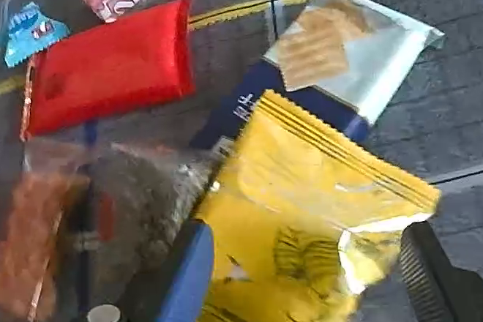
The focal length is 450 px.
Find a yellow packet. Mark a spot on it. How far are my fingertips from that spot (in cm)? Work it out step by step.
Where the fingertips would meet: at (308, 233), depth ≈ 12.9 cm
Yellow packet: at (306, 216), depth ≈ 14.2 cm
Forward = object depth - fingertip depth = 14.2 - 12.9 = 1.3 cm
Right of the fingertips ≈ 0.0 cm
Down from the fingertips ≈ -0.2 cm
Straight-line distance = √(forward² + right² + down²) = √(1.3² + 0.0² + (-0.2)²) = 1.3 cm
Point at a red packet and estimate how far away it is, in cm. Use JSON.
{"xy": [128, 64], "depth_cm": 21.0}
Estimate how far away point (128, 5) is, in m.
0.232
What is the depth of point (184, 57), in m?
0.206
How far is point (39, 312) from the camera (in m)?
0.159
